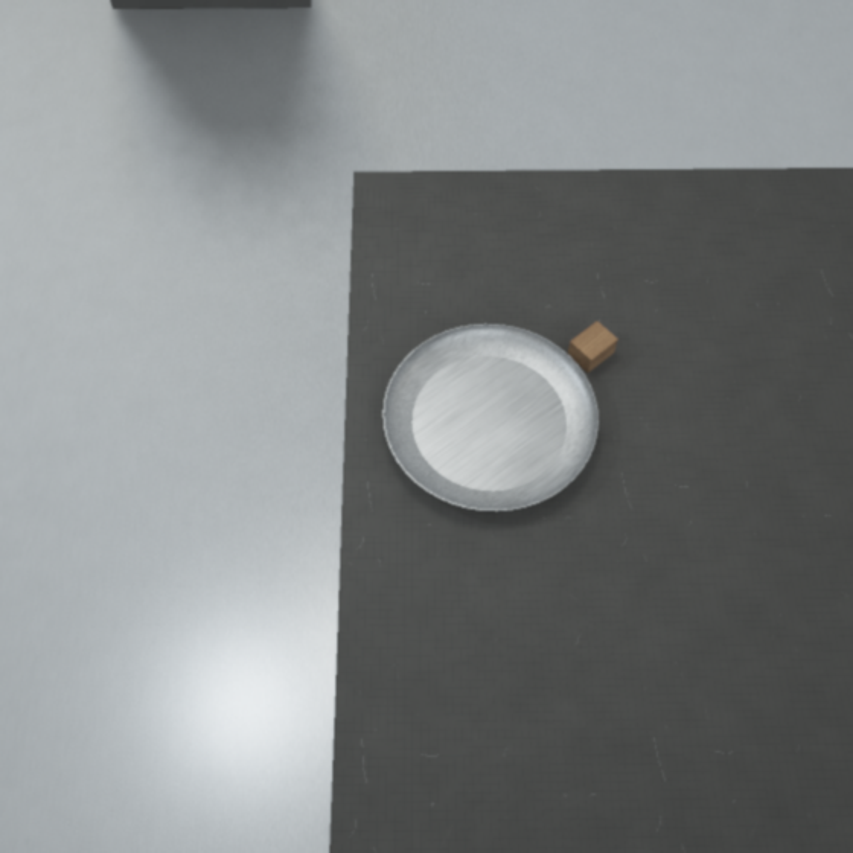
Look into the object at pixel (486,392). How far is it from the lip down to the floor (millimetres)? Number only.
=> 21
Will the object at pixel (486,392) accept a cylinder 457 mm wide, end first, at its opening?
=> no
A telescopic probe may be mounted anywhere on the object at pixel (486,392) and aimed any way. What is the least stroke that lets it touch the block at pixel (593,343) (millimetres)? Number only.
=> 13
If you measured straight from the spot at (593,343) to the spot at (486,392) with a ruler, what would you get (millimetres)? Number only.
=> 143
